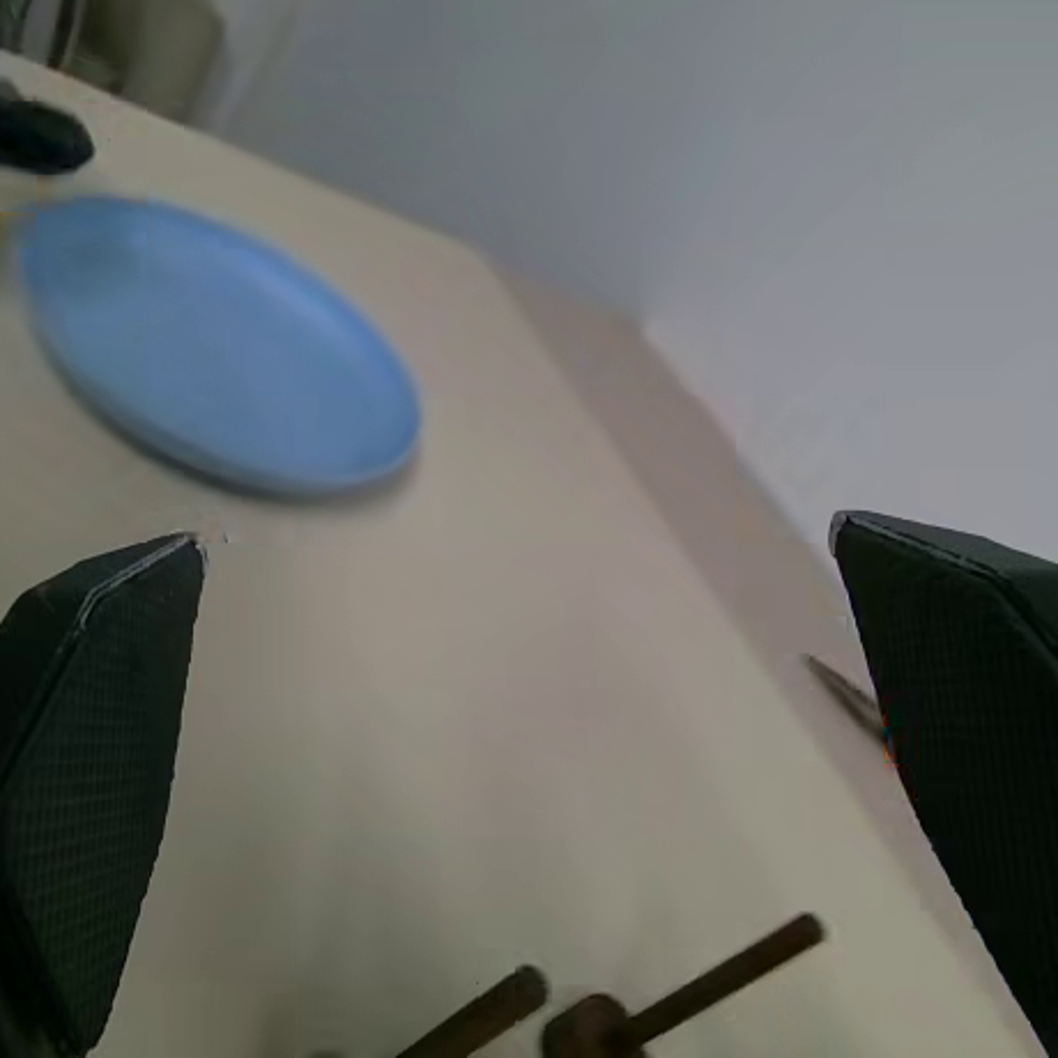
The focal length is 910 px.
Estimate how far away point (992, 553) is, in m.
0.08
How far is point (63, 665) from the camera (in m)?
0.07
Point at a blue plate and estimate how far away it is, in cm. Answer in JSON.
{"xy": [249, 320], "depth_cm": 46.3}
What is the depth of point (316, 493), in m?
0.39
